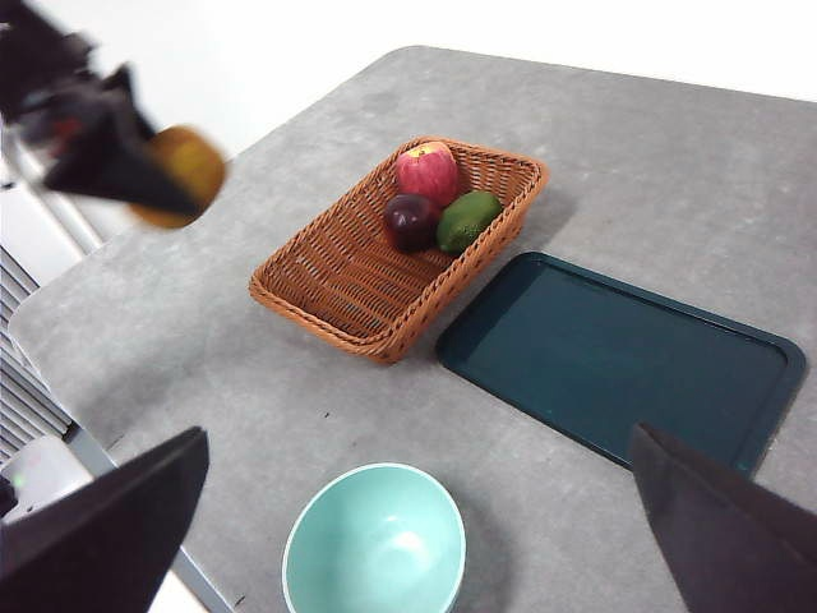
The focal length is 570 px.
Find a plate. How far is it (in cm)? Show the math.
Pixel: (613, 351)
Opposite edges: (458, 316), (777, 428)
Apparent size = √((777 - 458)² + (428 - 316)²) = 338 px
Actual size ≈ 27.0 cm
Depth = focal length · actual size / apparent size = 570 · 27.0 / 338 = 45.5 cm
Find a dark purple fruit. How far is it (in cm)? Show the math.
Pixel: (411, 219)
Opposite edges: (411, 194), (411, 252)
Apparent size = 252 - 194 = 58 px
Actual size ≈ 5.9 cm
Depth = focal length · actual size / apparent size = 570 · 5.9 / 58 = 58.0 cm
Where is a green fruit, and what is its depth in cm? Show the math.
Pixel: (467, 219)
Opposite edges: (438, 246), (491, 193)
Apparent size = √((491 - 438)² + (246 - 193)²) = 75 px
Actual size ≈ 7.6 cm
Depth = focal length · actual size / apparent size = 570 · 7.6 / 75 = 57.8 cm
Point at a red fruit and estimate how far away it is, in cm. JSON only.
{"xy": [429, 170], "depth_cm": 61.5}
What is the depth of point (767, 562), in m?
0.080
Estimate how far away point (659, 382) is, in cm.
46.1
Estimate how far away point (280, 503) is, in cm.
46.6
